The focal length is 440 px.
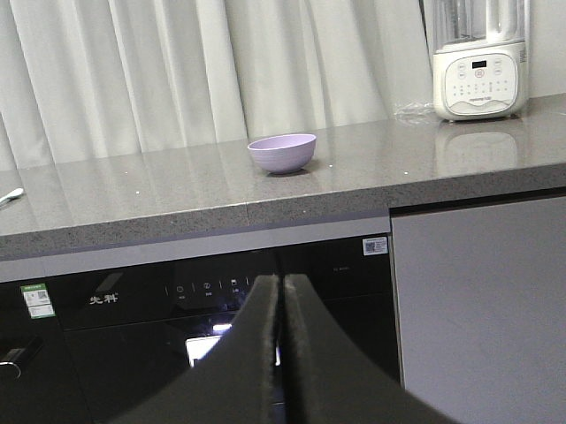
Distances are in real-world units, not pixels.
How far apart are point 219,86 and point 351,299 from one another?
0.76m

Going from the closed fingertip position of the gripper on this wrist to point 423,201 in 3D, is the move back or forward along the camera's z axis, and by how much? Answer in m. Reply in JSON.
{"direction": "forward", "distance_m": 0.566}

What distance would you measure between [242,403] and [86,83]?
1.39 m

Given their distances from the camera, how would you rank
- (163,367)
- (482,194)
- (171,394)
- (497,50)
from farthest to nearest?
(497,50) > (163,367) > (482,194) > (171,394)

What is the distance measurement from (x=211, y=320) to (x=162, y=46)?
829 millimetres

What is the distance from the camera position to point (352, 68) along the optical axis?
125.1 cm

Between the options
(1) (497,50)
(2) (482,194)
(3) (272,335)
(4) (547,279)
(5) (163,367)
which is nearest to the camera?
(3) (272,335)

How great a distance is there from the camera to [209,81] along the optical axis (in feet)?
4.15

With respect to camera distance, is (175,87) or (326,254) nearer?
(326,254)

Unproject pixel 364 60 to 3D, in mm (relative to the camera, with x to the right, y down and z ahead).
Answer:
(229, -385, 1238)

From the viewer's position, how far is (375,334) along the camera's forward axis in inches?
30.95

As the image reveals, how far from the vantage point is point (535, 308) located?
0.76 meters

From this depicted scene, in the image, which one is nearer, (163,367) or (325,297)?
(325,297)

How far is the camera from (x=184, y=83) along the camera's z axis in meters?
1.27

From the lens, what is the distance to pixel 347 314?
774 mm

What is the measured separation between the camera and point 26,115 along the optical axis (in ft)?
4.30

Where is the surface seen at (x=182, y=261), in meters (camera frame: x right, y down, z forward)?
(-0.169, 0.108, 0.747)

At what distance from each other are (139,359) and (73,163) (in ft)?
2.35

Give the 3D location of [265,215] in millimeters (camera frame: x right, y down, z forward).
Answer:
(-27, 29, 699)

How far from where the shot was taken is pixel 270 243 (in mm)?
731

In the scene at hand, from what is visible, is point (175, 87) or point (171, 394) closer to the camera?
point (171, 394)

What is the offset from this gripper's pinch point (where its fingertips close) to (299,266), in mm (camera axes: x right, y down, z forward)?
(28, 86, 626)

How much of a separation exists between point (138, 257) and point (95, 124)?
0.73 metres

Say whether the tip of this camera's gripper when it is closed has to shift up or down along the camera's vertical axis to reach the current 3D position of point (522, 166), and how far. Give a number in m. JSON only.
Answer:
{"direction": "up", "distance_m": 0.078}

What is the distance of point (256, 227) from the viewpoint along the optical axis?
71.5 cm

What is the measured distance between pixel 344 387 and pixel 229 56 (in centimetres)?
125.1

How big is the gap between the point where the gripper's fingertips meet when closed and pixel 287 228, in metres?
0.60
